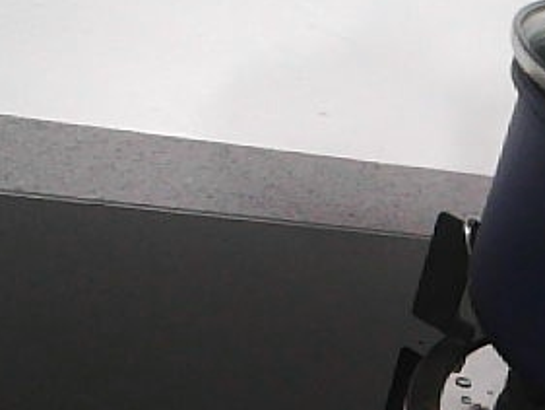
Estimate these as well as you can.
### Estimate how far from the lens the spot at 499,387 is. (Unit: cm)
36.8 cm

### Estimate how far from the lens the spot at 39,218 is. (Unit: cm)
44.8 cm

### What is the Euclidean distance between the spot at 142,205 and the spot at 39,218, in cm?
5.0 cm

